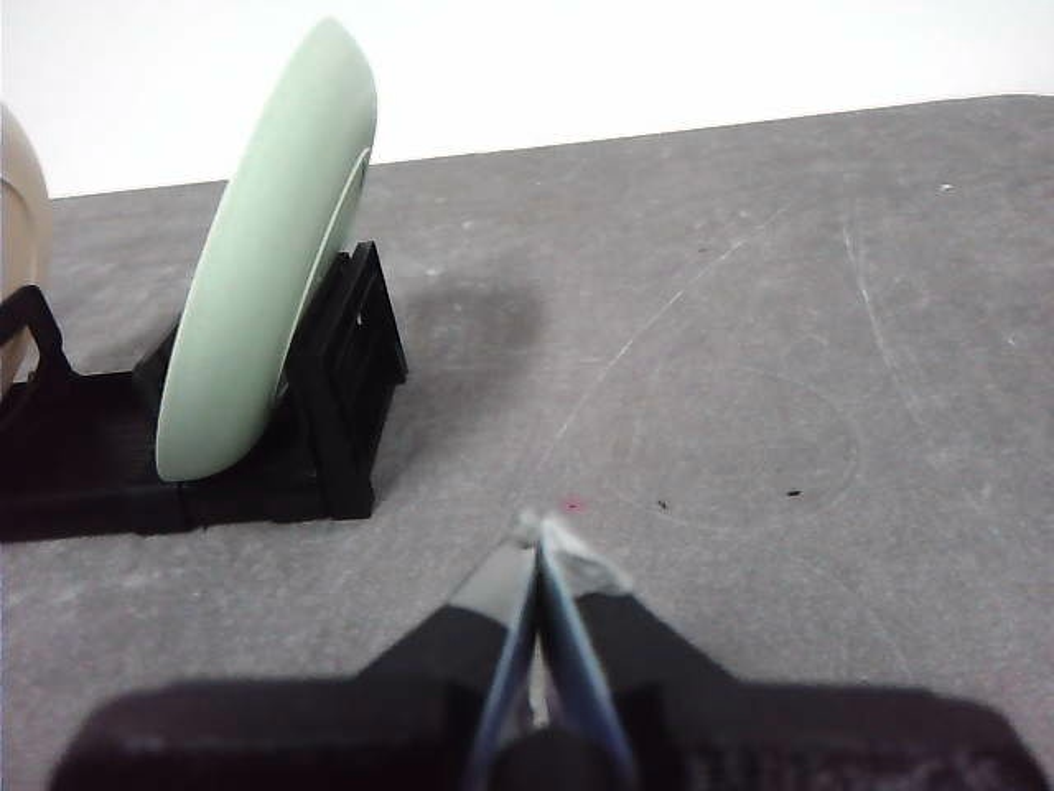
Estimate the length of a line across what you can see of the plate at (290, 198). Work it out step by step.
Real size: about 17.5 cm
Opposite edges: (171, 480), (356, 47)
Size in the image = sqrt((356 - 171)^2 + (480 - 47)^2) = 471 px
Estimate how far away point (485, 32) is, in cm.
67.9
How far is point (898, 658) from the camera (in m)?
0.233
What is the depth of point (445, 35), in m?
0.681
